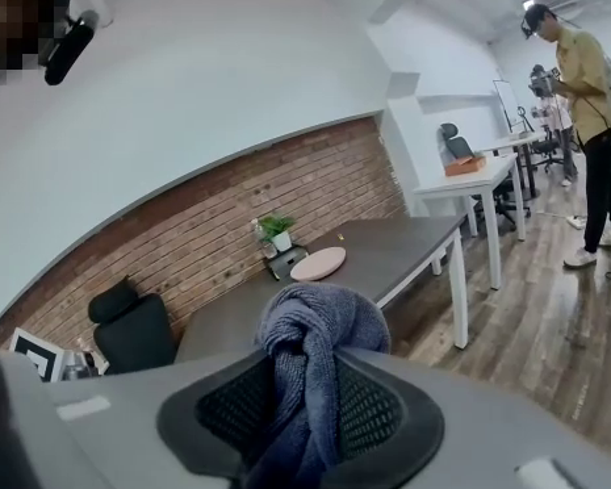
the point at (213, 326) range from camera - 0.754 meters
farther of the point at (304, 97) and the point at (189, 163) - the point at (304, 97)
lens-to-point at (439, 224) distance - 0.702 meters
